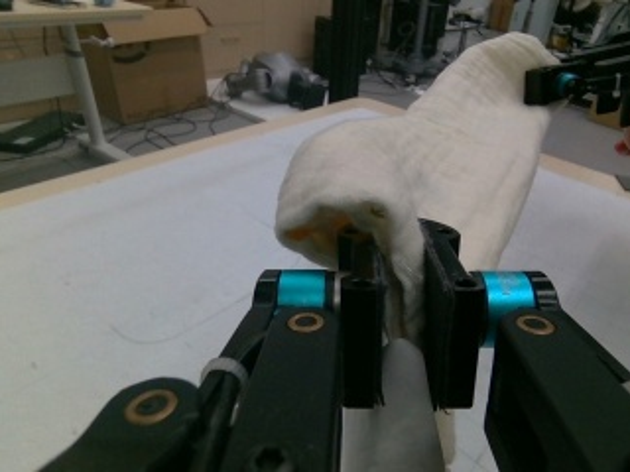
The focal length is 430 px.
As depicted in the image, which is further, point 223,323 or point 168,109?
point 168,109

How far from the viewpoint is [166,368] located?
0.254m

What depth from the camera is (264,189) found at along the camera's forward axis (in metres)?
0.436

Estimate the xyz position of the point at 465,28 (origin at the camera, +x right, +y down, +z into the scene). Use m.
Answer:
(1.293, -1.783, 3.550)

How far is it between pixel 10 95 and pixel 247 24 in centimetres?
163.5

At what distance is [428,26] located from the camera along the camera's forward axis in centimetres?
341.3

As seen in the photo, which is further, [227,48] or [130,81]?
[227,48]

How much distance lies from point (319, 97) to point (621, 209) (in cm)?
213.9

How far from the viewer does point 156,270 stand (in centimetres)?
32.9

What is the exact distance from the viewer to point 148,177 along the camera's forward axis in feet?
1.477

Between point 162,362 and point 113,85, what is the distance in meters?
2.275

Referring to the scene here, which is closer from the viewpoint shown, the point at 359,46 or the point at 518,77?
the point at 518,77

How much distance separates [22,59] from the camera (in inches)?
65.09

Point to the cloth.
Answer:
(438, 168)

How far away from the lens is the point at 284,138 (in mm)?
552

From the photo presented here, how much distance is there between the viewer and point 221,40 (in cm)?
279.3

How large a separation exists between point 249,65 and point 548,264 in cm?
258.0

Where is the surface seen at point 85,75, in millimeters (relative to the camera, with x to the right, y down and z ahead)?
(-902, -635, 1767)
